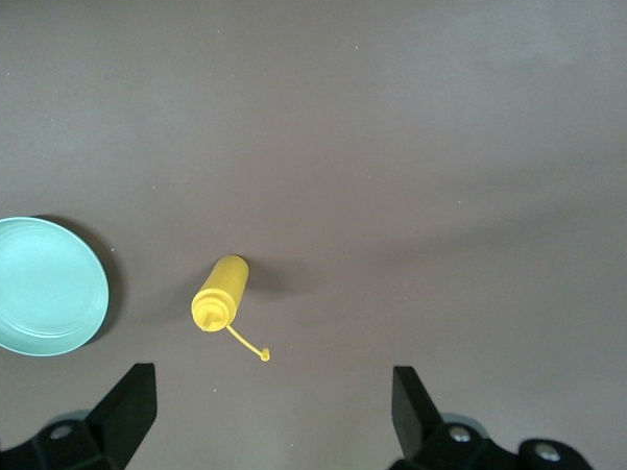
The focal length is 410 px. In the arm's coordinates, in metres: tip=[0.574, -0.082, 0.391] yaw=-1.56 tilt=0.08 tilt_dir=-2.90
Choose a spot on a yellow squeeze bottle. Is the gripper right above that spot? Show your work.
Yellow squeeze bottle: pixel (216, 301)
Going straight down, the gripper lands at: (287, 216)
Offset right in the image ≈ -0.074 m
Offset up in the image ≈ -0.064 m
Image right, in the arm's axes = (cos(yaw), sin(yaw)) = (cos(-1.56), sin(-1.56)) = (0.011, -1.000)
Image up, in the arm's axes = (-sin(yaw), cos(yaw)) = (1.000, 0.011)
Move = offset right * image right + offset up * image up = -0.074 * (0.011, -1.000) + (-0.064) * (1.000, 0.011) = (-0.065, 0.073) m
New position = tip + move = (0.574, -0.082) + (-0.065, 0.073) = (0.509, -0.009) m
Distance to move = sqrt((-0.065)^2 + 0.073^2) = 0.098 m
Lined up (within 0.02 m)? 0.098 >= 0.02, so no
